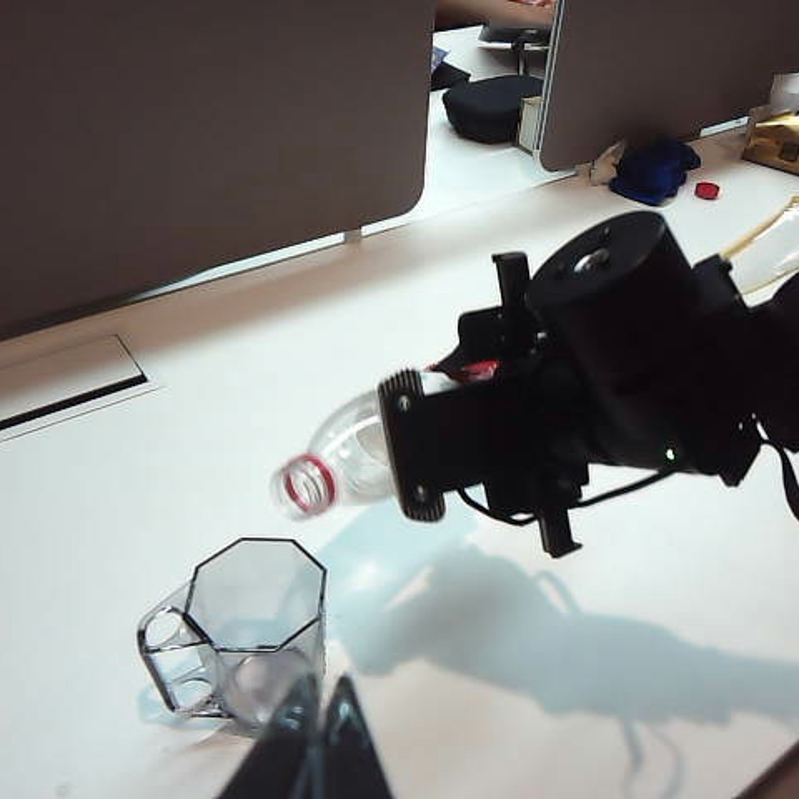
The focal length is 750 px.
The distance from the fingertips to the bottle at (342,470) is 307mm.
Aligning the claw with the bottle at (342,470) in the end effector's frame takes 23mm to the left and 147mm down.
